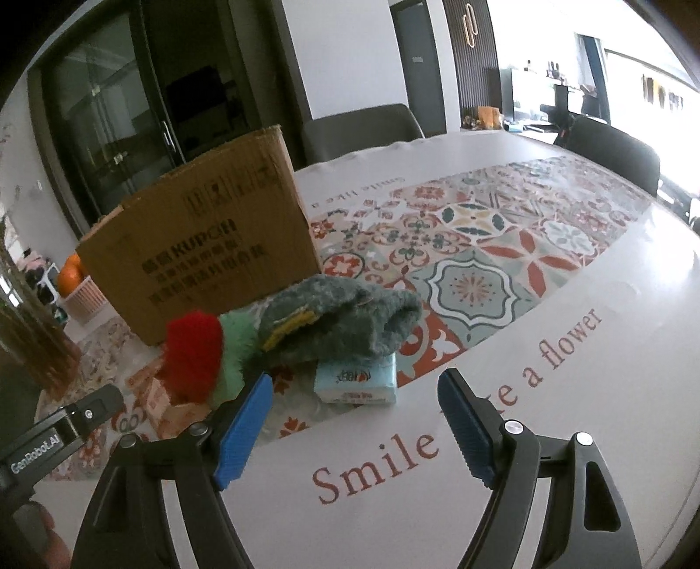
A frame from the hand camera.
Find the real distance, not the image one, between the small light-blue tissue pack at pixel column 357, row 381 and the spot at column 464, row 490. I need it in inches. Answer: 3.9 in
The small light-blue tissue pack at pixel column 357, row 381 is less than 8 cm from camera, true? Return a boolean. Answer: false
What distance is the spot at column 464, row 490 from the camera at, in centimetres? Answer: 12.2 cm
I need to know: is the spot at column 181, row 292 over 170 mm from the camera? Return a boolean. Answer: true
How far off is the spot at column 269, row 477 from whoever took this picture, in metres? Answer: 0.148 m
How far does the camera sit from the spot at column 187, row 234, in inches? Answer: 7.9 in
